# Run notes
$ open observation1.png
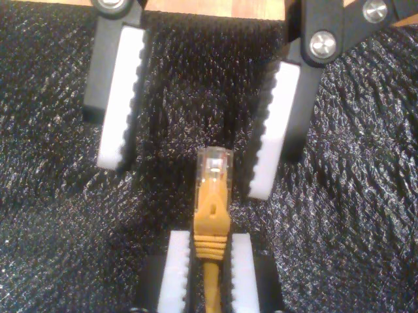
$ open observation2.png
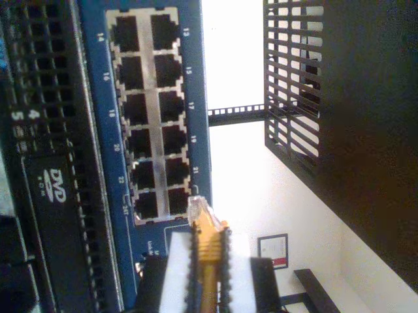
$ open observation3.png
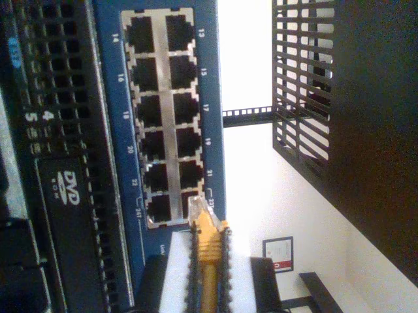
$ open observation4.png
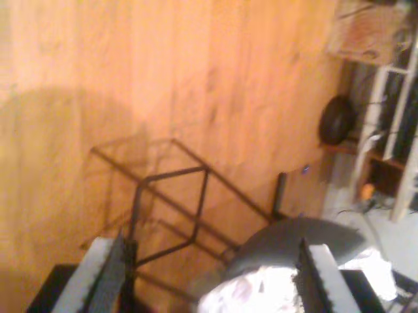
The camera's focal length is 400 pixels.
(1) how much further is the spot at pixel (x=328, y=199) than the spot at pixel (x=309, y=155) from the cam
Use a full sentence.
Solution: The camera's distance to the spot at pixel (x=328, y=199) is greater than its distance to the spot at pixel (x=309, y=155) by 198 millimeters.
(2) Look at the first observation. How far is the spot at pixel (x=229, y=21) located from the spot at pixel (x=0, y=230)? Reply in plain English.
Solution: Straight-line distance, the spot at pixel (x=229, y=21) to the spot at pixel (x=0, y=230): 294 millimeters.
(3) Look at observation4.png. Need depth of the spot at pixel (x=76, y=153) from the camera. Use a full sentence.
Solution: Looking through the camera, the spot at pixel (x=76, y=153) is about 375 millimeters away.
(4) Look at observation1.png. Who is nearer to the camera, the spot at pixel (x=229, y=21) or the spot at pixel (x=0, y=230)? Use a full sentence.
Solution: Weighing the spot at pixel (x=229, y=21) against the spot at pixel (x=0, y=230) for camera distance, the nearer is the spot at pixel (x=0, y=230).
